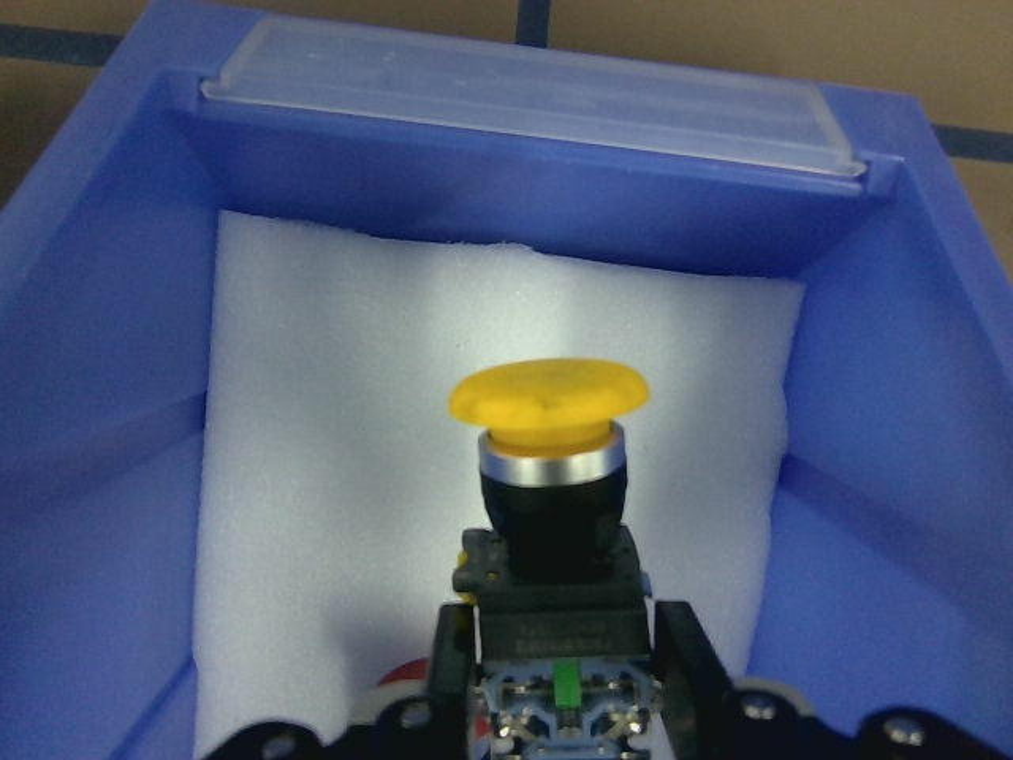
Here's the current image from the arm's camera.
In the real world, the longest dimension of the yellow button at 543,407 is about 39mm.
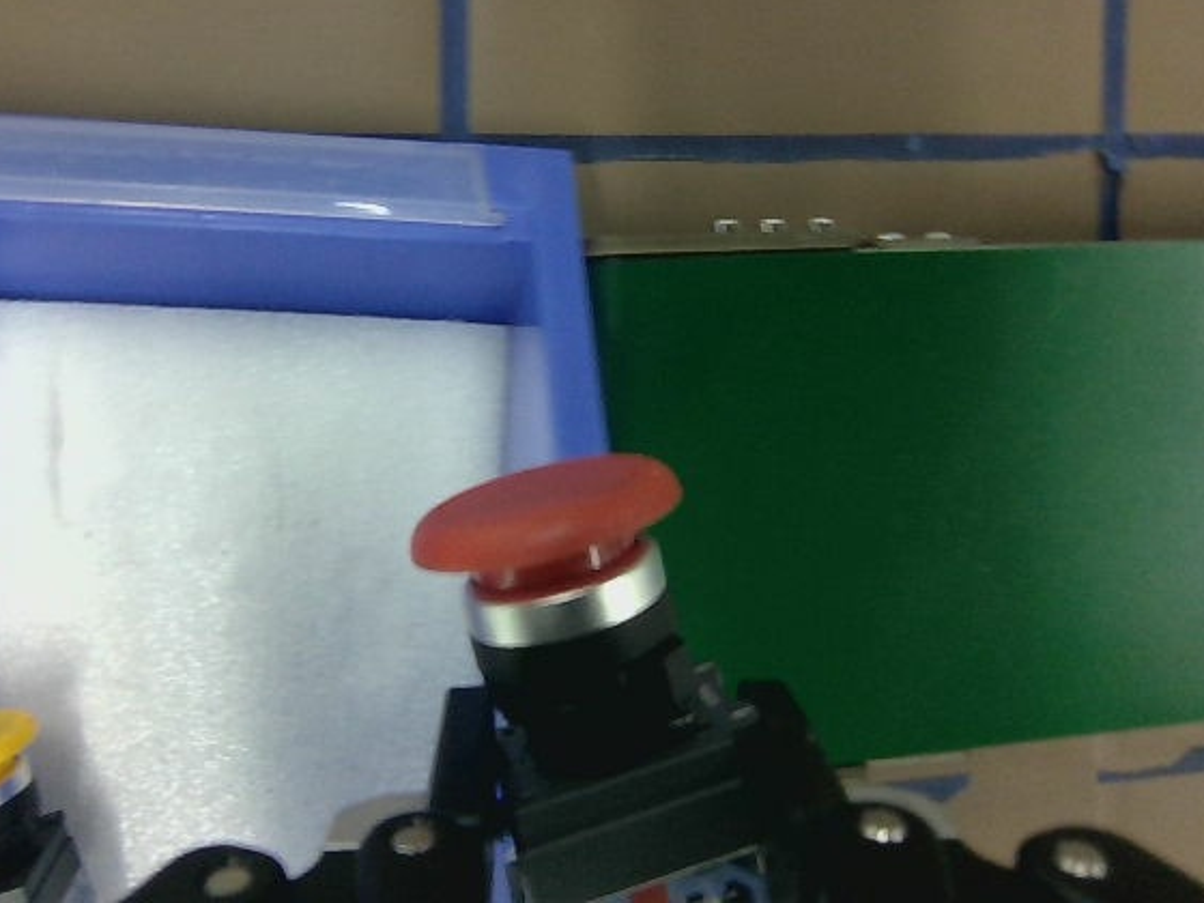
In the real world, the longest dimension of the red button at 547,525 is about 39mm.
